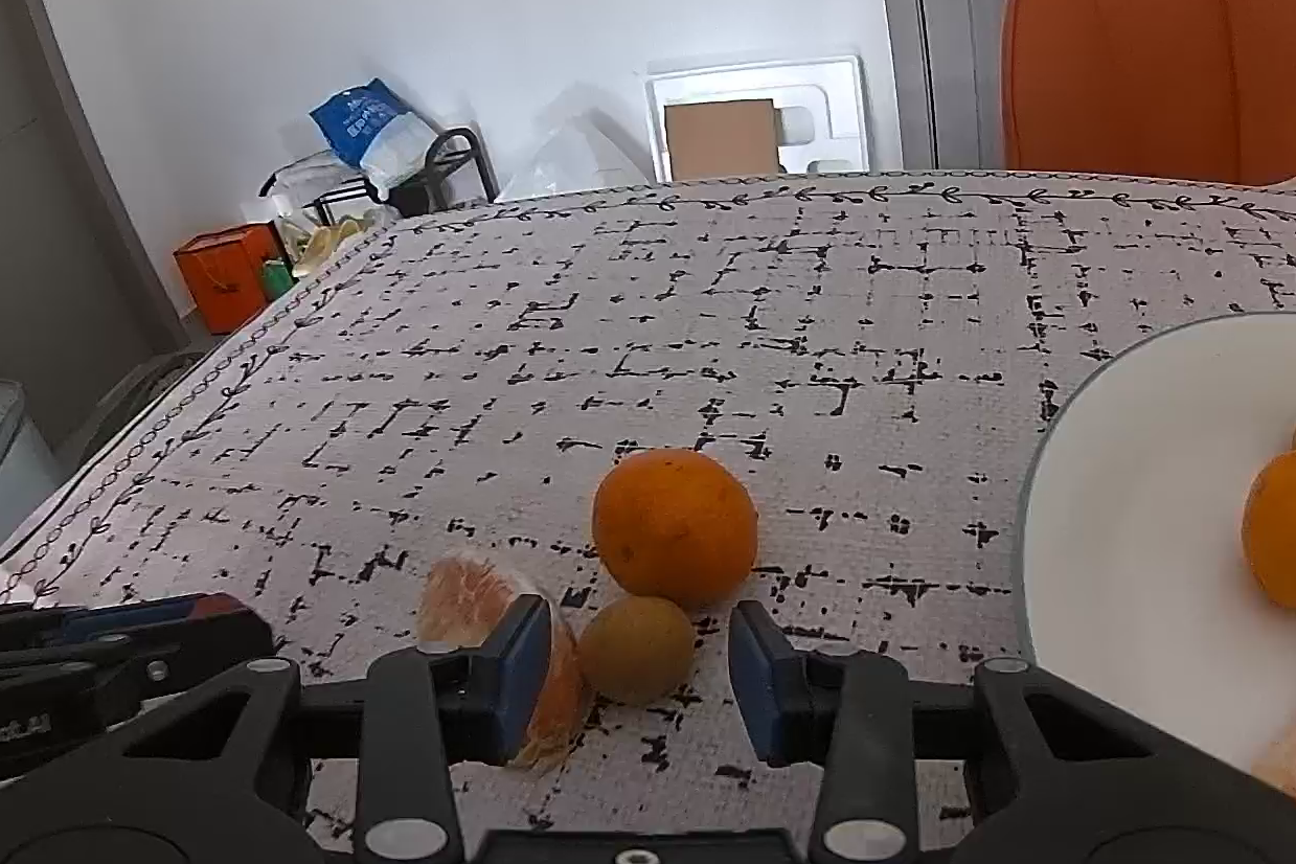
Sorting the image centre and the white plate at column 1138, row 470 by x descending, which comes first, the object or the centre?

the object

Starting from the middle of the photo, should the arm slide right or left to avoid the white plate at column 1138, row 470?

left

Scanning the image column by column from right to left, which do you reach first, the orange at column 674, row 526 or the pomelo segment?

the orange

If a person has spotted the pomelo segment, is looking rightward in the picture the right advice for finding the orange at column 674, row 526?

yes

